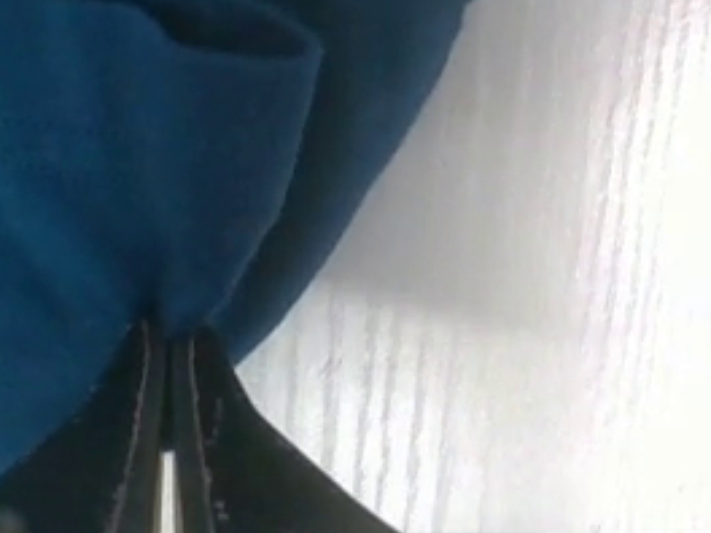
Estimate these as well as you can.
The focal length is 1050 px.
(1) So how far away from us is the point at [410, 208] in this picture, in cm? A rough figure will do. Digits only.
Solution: 16
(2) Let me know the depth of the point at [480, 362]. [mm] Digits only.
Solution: 171
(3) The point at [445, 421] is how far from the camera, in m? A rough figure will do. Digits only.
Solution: 0.18
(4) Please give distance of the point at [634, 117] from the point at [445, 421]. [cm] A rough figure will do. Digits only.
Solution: 6
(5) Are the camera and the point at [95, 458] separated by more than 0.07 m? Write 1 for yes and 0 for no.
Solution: 1
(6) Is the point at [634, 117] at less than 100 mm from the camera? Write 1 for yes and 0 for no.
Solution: 0
